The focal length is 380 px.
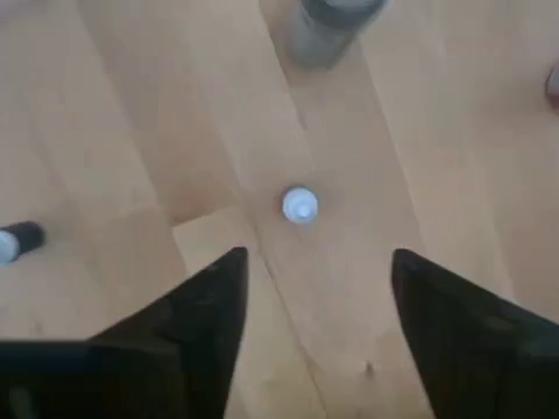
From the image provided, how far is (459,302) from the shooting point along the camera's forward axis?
7.4 centimetres

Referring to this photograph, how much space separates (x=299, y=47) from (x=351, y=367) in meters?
0.181

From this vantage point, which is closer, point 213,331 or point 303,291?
point 213,331

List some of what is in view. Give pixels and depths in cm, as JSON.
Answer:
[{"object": "upright bottle", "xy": [299, 206], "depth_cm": 20.2}]

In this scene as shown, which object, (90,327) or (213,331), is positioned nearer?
(213,331)

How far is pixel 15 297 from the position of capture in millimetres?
215

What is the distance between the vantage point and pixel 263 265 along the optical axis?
0.708 feet

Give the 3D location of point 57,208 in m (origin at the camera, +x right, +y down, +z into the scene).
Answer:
(-0.122, 0.000, 0.210)

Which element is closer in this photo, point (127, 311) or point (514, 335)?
point (514, 335)

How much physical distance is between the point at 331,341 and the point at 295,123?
0.127 m

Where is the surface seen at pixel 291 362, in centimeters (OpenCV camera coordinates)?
(0.7, 9.0, 22.1)

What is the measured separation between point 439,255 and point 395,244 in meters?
0.028

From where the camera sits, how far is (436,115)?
0.211 m

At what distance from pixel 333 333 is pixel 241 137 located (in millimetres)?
124

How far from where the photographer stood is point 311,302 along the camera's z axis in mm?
219

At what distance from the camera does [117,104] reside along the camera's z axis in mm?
205

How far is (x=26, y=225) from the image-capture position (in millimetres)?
206

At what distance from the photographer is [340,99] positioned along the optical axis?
0.684 feet
